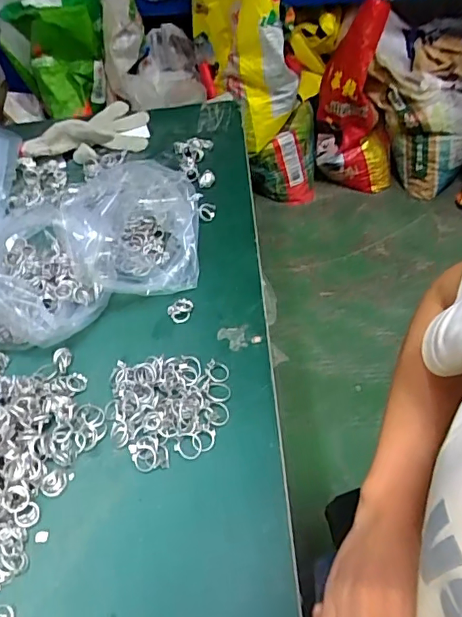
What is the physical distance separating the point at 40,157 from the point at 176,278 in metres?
0.33

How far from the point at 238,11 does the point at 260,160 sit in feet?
1.39

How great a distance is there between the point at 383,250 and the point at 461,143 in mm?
448

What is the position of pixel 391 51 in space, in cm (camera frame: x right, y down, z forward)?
(55.7, -88.8, 178.1)

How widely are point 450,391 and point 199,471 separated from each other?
0.22m

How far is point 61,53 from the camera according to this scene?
61.86 inches

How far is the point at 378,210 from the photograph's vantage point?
5.743 feet

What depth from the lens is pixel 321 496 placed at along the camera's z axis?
40.34 inches

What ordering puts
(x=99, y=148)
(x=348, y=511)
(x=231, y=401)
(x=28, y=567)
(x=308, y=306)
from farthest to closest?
(x=308, y=306) → (x=99, y=148) → (x=348, y=511) → (x=231, y=401) → (x=28, y=567)

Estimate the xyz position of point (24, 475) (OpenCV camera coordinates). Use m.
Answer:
(-0.175, 0.141, 0.415)

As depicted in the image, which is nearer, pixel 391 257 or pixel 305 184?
pixel 391 257

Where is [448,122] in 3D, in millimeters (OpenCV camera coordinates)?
(702, -596, 1641)

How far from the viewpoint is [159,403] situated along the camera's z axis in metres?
0.47

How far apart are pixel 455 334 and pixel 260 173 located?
4.813 feet

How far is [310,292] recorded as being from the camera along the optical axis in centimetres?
150.6

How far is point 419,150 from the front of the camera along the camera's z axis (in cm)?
169.5

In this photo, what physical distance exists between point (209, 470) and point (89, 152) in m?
0.50

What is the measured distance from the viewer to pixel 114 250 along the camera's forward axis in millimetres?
588

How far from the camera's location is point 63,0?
1.46 meters

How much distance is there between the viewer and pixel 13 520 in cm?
40.5

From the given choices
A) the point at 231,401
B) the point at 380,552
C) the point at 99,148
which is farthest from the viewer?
the point at 99,148

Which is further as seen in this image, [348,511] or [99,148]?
[99,148]

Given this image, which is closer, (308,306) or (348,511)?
(348,511)
